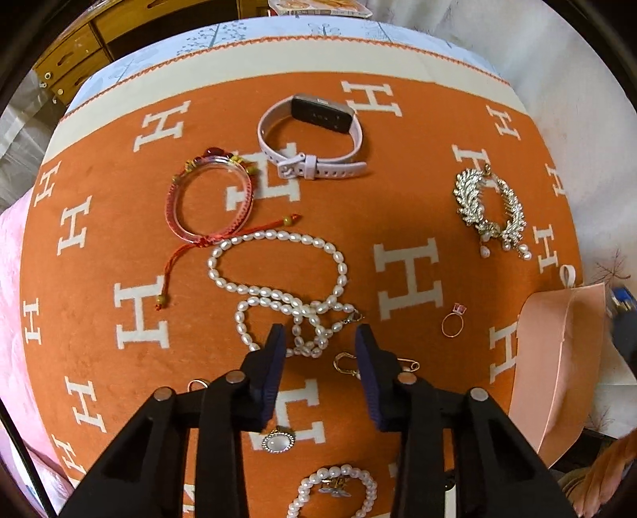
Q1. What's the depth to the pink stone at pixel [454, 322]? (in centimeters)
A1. I'd say 14.1 cm.

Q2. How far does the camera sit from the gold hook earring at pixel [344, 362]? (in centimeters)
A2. The depth is 13.2 cm.

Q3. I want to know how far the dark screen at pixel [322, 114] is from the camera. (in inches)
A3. I'd estimate 5.5 in.

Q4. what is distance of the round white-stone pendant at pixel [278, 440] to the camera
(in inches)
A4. It's roughly 4.8 in from the lens.

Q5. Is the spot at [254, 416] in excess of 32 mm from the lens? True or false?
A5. True

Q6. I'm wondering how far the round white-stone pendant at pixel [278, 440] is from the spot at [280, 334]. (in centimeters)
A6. Looks like 7.7 cm.

